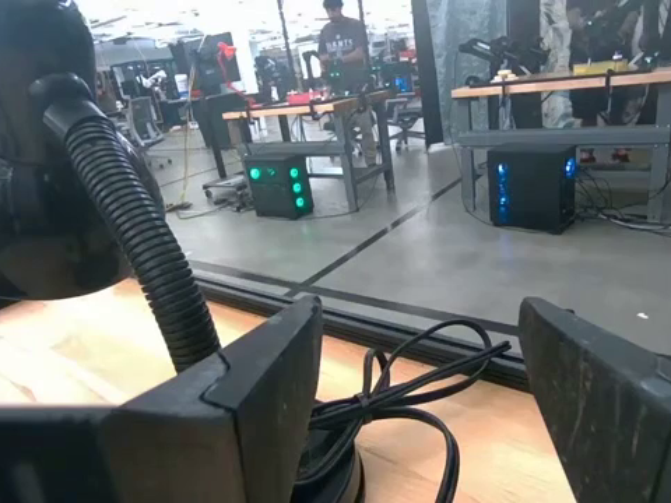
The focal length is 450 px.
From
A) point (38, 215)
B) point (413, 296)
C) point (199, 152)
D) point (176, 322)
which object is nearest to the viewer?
point (176, 322)

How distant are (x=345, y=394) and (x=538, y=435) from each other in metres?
0.147

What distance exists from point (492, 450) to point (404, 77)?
3771 mm

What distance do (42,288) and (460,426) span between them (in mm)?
272

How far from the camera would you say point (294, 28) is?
3161 millimetres

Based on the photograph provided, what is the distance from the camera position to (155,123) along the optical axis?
387.1 cm

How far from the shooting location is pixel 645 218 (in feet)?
7.364

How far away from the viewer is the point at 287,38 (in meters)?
3.145

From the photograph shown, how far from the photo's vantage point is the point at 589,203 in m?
2.593

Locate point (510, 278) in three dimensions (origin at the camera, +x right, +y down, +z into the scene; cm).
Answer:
(77.6, 12.0, 193.2)

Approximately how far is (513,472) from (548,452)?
0.029m

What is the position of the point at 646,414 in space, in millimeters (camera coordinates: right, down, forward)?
(44, 23, 59)

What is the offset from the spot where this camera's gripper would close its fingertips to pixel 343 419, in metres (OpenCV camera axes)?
(-0.016, 0.087, 0.176)

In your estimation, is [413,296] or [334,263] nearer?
[413,296]

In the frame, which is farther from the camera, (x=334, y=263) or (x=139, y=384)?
(x=334, y=263)

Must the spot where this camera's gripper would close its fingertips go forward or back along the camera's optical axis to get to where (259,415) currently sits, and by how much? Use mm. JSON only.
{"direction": "back", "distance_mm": 39}

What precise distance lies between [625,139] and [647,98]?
37.3cm

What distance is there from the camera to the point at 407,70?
12.030 feet

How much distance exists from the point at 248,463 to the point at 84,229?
226mm

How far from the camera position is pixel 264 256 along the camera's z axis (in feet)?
8.710

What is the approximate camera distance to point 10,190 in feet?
0.782

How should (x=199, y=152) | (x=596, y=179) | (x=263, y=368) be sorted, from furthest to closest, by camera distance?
(x=199, y=152)
(x=596, y=179)
(x=263, y=368)

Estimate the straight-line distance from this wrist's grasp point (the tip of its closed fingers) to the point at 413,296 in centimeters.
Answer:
186.3

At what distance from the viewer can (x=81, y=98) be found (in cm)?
22.2

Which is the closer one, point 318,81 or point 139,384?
point 139,384

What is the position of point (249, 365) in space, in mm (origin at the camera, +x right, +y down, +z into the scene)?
(-13, 18, 71)

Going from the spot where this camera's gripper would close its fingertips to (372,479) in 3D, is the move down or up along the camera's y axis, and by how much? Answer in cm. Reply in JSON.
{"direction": "down", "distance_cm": 12.5}
